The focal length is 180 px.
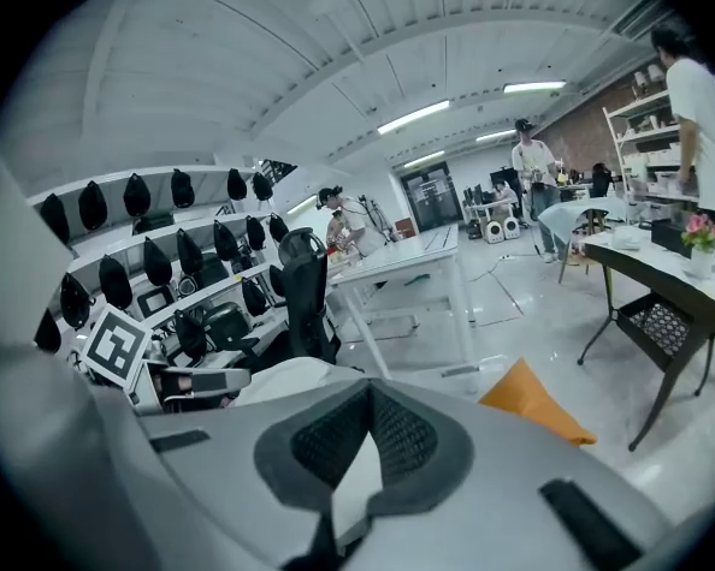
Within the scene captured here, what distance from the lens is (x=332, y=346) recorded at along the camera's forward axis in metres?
1.112

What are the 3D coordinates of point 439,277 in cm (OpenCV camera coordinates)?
(44.5, -4.8, 92.5)

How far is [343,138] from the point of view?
3.109 metres

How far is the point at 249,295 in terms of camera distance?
1.123m

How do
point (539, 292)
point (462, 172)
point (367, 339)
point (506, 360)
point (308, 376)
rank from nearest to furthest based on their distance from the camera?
point (506, 360) → point (308, 376) → point (367, 339) → point (539, 292) → point (462, 172)

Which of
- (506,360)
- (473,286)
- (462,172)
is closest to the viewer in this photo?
(506,360)

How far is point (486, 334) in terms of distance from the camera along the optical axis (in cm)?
111.9

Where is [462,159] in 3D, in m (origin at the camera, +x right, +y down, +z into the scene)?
(3.028, -3.771, 4.250)

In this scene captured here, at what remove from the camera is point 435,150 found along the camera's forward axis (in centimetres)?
423.4

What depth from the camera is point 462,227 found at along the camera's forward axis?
4.882 m

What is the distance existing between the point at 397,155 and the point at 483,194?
275.0 cm

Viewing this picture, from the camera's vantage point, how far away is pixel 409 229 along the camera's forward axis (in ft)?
15.579

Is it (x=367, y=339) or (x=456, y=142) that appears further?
(x=456, y=142)

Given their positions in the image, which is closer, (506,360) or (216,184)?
(506,360)

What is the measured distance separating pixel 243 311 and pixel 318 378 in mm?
803

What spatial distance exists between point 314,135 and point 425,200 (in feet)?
12.269

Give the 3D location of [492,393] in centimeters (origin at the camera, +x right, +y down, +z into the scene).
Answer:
(43.9, 35.5, 44.8)

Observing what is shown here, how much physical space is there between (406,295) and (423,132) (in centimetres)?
478.4

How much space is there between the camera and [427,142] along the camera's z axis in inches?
162.69

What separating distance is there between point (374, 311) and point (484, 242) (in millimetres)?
3718

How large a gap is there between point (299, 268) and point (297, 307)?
18.4 cm

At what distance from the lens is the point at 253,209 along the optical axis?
5.708ft

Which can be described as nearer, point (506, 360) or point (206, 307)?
point (506, 360)
